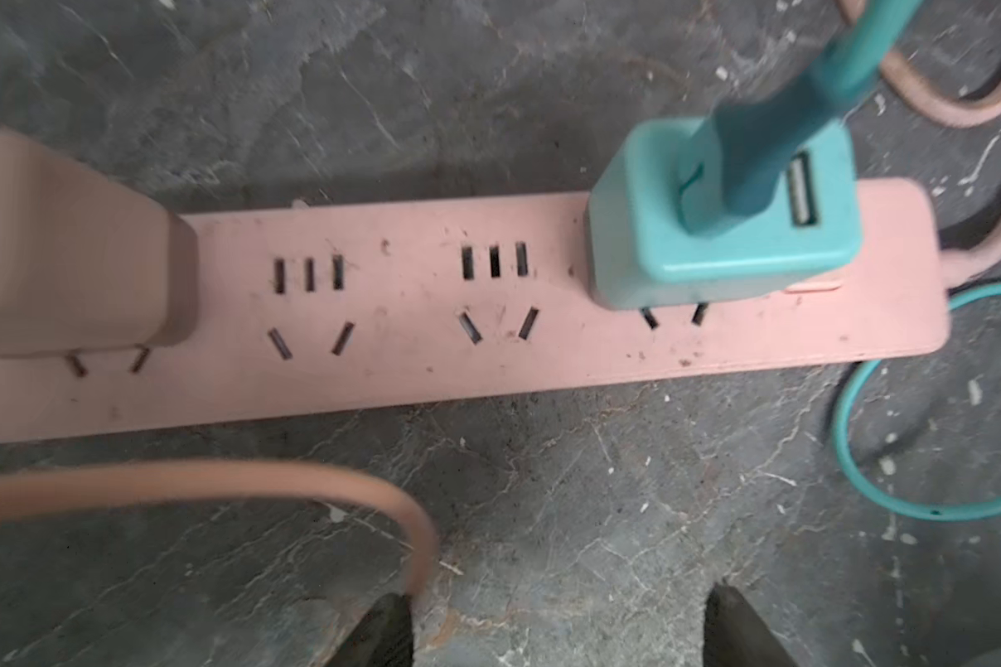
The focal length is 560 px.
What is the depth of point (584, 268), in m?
0.132
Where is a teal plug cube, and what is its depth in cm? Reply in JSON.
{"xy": [655, 262], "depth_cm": 8.9}
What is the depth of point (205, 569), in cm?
14.0
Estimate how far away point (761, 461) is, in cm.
15.9
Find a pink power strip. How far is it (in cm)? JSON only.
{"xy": [401, 303], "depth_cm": 12.6}
